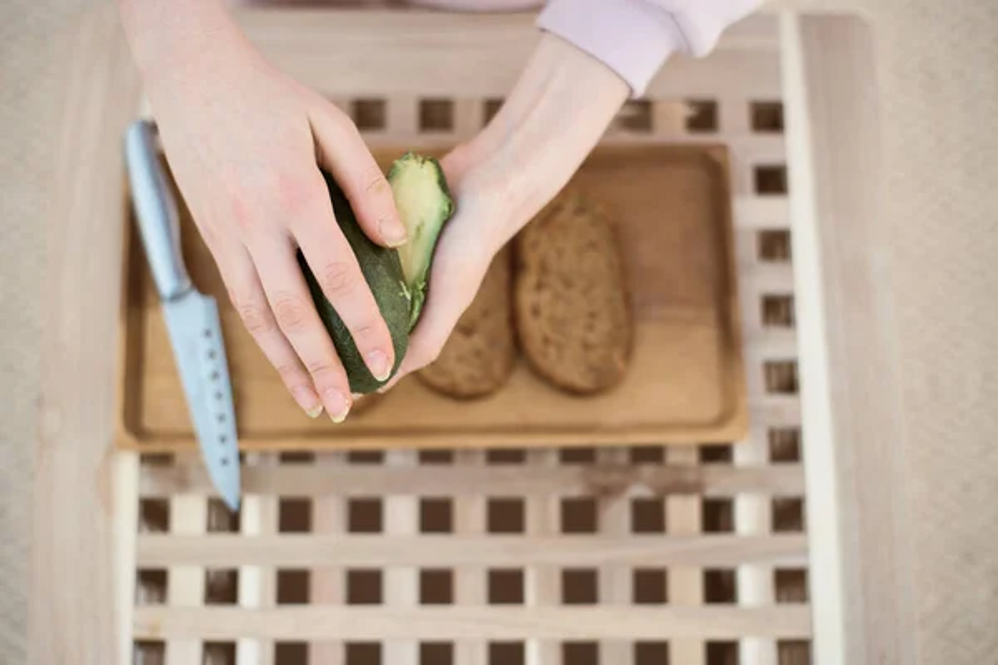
how long is the knife at 185,313 actually, not in the image
Report lengths in inches.
approx. 9.1 inches
the wooden slat at 474,622, width
Report lengths in inches.
approx. 0.7 inches
Is the bread slice at 573,296's width bigger than 6 inches?
no
Tell me if the green avocado half at 388,263 would slide into a 1 inch opening without touching the sides.
no
How long is the wooden cutting board at 524,409 please, in inches?
approx. 14.6 inches
Find the distance between the bread slice at 573,296 and the camera. Report lengths in inches.
approx. 28.7 inches
What's the biggest dimension of the wooden slat at 474,622, in inches?
approx. 15.7 inches
farther from camera: the wooden cutting board at 524,409 or the green avocado half at 388,263?
the wooden cutting board
